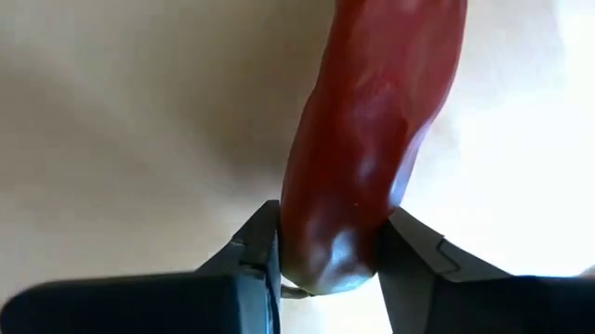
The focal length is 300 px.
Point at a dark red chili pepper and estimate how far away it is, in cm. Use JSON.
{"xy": [393, 47], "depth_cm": 7.0}
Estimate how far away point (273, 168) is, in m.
0.11
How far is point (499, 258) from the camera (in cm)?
15.8
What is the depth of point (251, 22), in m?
0.09
